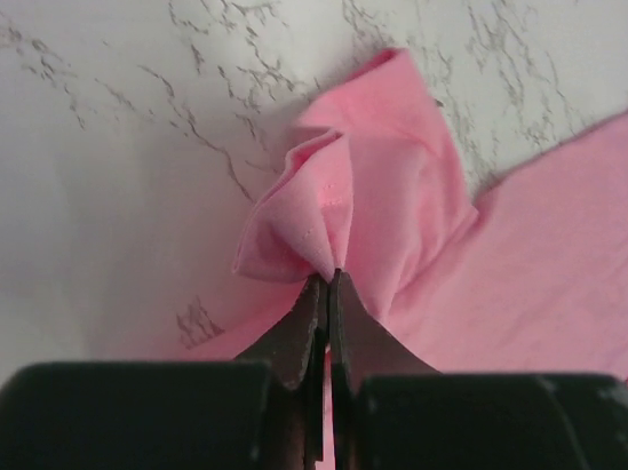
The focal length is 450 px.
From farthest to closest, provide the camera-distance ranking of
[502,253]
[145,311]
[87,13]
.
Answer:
[502,253] → [145,311] → [87,13]

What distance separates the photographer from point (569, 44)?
29.0 centimetres

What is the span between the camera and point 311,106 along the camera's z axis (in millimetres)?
190

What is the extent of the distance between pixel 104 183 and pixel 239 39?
7.4 centimetres

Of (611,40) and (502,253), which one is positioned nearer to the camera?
(502,253)

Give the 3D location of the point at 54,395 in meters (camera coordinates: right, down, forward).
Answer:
(-0.019, 0.012, 0.034)

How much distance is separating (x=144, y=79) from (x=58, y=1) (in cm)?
3.3

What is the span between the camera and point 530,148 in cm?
28.2

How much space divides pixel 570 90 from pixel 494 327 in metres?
0.171

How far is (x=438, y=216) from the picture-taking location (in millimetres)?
233

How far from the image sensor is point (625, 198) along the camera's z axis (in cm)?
36.3

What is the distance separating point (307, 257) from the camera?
0.141 meters

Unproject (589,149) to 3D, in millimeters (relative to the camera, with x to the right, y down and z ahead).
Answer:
(205, -64, 320)

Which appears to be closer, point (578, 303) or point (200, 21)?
point (200, 21)

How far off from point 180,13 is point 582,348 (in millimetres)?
379

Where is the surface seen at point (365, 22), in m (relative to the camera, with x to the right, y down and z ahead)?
(0.024, -0.098, 0.202)

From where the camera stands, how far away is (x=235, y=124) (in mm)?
178

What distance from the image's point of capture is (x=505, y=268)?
285 millimetres

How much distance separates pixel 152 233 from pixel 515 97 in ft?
0.735

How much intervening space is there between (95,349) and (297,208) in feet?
0.302

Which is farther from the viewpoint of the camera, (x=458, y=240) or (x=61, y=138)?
(x=458, y=240)

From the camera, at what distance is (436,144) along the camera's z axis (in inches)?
8.78

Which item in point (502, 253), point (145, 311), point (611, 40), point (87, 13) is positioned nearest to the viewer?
point (87, 13)
